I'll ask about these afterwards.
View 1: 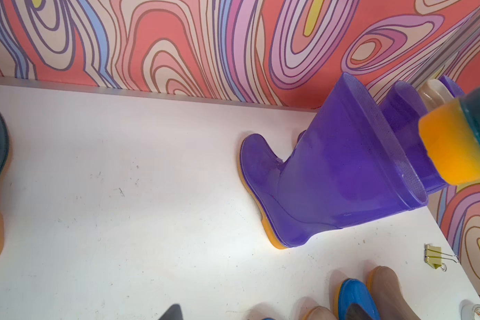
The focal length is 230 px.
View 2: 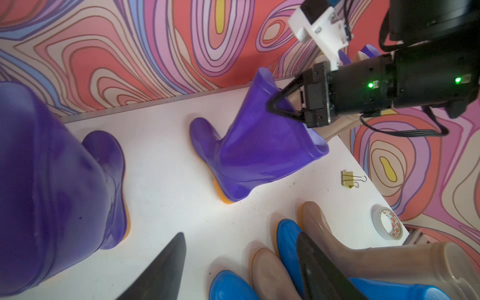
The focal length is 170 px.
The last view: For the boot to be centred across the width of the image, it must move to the right.
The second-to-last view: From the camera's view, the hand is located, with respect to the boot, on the left.
